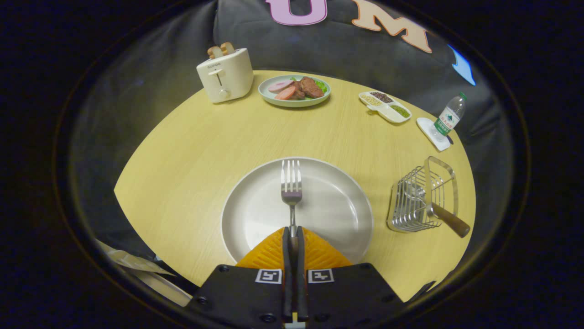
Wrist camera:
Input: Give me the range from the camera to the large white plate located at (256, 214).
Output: That's 21.0 cm.
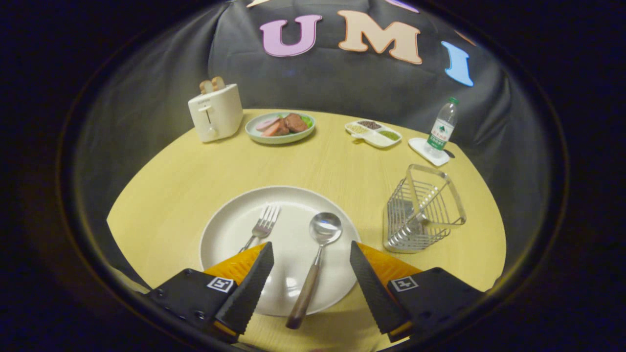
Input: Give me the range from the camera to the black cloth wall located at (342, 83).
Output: That's 55.5 cm.
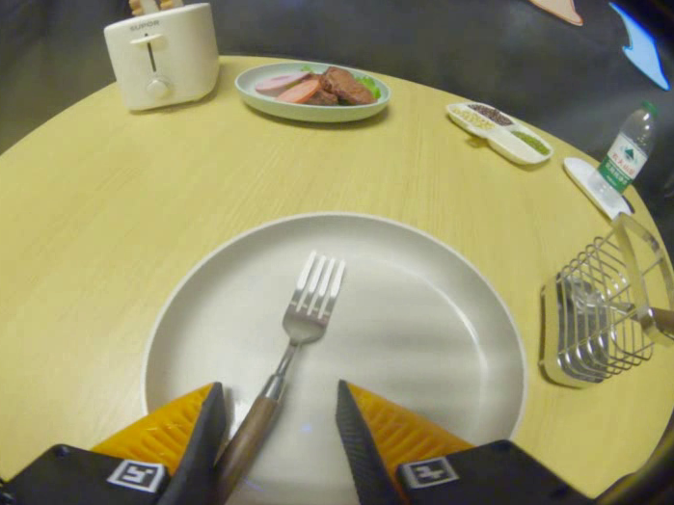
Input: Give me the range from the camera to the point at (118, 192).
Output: That's 24.7 cm.
